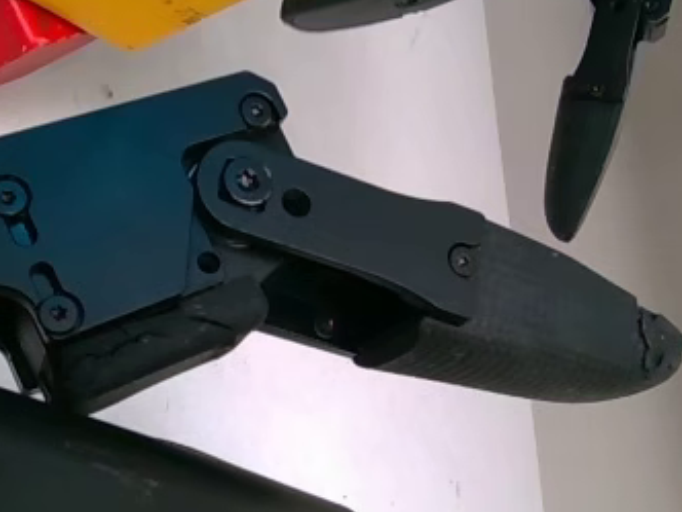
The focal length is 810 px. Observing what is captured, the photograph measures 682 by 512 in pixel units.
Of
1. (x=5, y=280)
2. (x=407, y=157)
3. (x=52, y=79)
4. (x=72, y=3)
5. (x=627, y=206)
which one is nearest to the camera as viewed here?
(x=5, y=280)

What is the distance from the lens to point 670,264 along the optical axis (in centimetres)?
77.9

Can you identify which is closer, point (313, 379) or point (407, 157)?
point (313, 379)

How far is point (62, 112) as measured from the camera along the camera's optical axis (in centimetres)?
25.9

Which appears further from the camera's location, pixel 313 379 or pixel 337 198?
pixel 313 379

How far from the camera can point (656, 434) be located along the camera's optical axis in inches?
28.60

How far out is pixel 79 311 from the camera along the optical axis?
0.256ft

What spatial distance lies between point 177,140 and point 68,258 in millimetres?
19

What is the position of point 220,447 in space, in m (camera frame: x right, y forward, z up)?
(-0.043, 0.284, -0.069)

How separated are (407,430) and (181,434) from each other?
0.570 ft

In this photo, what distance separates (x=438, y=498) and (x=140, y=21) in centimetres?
31.0

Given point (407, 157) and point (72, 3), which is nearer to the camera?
point (72, 3)

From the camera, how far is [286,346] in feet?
1.10

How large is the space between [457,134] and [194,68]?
329 millimetres

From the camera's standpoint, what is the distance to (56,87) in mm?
259

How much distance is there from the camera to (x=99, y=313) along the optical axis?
0.258 ft

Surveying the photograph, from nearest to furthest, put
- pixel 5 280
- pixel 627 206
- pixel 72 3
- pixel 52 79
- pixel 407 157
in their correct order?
pixel 5 280
pixel 72 3
pixel 52 79
pixel 407 157
pixel 627 206

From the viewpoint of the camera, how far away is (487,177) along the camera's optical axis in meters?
0.68

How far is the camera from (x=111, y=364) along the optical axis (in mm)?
80

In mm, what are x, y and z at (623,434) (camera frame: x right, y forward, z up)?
(258, 740, -164)

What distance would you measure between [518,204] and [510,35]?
0.20m

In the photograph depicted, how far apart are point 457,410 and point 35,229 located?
42.3 cm

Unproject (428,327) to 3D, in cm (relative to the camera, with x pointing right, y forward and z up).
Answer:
(1.0, 9.4, -0.8)
